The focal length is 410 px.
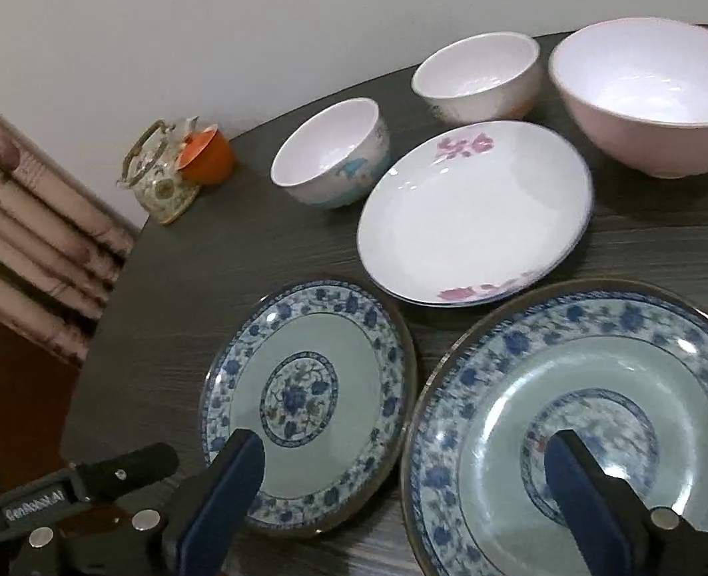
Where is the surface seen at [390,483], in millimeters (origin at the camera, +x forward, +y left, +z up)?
(225, -20, -116)

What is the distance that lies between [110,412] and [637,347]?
0.57 metres

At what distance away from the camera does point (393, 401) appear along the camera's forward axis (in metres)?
0.24

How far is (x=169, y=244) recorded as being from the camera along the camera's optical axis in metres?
0.59

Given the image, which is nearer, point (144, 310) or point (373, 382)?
point (373, 382)

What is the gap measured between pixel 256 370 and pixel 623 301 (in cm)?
27.3

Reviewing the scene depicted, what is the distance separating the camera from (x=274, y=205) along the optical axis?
1.516 ft

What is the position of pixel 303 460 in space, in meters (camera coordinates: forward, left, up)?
(0.261, 0.037, -0.116)

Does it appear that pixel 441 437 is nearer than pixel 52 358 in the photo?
Yes

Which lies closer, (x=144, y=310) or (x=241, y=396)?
(x=241, y=396)

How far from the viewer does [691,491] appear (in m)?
0.13

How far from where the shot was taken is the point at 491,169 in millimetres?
302

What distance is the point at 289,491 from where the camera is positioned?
25.3 centimetres

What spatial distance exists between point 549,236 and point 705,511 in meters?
0.19

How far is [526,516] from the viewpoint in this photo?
0.17 metres

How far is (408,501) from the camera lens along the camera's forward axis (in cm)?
19.1

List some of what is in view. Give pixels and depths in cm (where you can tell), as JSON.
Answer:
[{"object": "white flowered plate", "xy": [472, 211], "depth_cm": 29.3}, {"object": "pink bowl", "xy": [659, 91], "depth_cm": 22.4}, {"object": "large plate", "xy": [592, 438]}, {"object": "small plate", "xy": [306, 405], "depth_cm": 28.4}, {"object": "patterned teapot", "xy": [159, 178], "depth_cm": 57.9}, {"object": "orange cup", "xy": [206, 158], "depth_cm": 54.5}]

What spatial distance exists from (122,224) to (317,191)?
3.173ft
